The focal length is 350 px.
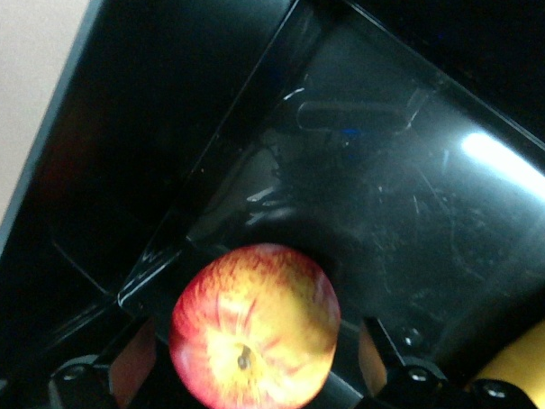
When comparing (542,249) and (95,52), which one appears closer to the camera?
(95,52)

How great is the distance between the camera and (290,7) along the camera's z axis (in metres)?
0.163

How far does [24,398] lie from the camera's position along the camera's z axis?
4.21 inches

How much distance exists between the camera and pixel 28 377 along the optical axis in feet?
0.544

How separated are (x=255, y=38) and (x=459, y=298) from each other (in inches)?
6.33

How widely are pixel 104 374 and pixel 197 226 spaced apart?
0.099m

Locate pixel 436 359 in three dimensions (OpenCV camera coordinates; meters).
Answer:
(0.089, 0.084, 0.185)

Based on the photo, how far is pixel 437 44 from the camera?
0.141 m

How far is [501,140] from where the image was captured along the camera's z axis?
0.155 m

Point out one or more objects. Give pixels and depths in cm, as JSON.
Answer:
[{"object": "red-and-yellow apple", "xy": [254, 332], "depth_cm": 12.8}, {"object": "tray floor", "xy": [394, 204], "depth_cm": 17.3}]

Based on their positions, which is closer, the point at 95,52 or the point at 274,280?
the point at 95,52

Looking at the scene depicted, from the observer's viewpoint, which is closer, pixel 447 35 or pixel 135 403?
pixel 447 35

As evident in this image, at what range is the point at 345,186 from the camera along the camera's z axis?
6.99 inches

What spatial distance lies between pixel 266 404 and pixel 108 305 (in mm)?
132

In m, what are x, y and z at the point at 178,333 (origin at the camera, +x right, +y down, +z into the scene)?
(-0.039, 0.054, 0.144)

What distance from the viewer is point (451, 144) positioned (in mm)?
161

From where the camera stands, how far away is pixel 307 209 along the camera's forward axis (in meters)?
0.185

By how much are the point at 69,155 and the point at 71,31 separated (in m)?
0.136
